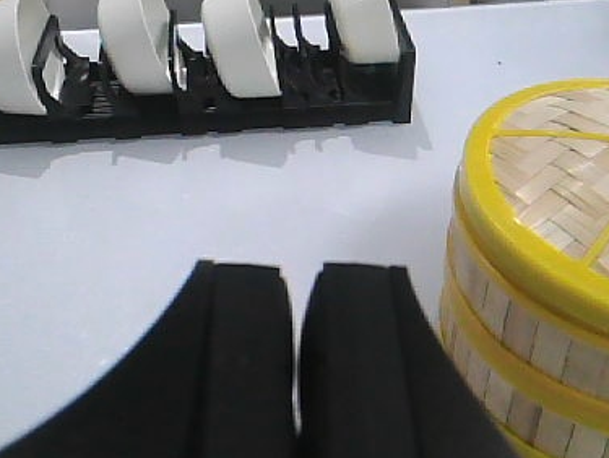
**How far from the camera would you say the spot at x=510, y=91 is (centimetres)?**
~77.8 cm

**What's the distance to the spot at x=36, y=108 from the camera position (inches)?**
~27.4 in

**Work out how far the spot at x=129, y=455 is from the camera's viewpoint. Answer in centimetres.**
~7.3 cm

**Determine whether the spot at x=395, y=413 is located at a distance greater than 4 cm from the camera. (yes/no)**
Yes

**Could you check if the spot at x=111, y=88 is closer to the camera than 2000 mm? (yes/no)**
Yes

